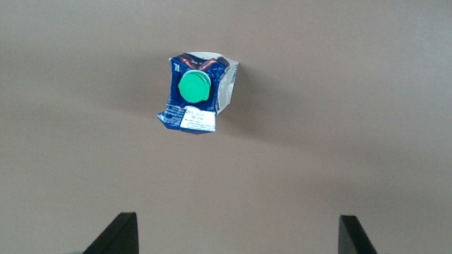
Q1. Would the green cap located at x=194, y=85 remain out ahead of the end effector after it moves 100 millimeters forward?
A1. yes

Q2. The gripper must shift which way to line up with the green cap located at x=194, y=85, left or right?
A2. Hmm, left.

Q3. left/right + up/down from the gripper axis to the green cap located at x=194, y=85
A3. The gripper should go 62 millimeters to the left and 51 millimeters up.

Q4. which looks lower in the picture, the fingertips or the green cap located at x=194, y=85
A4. The fingertips are lower in the picture.

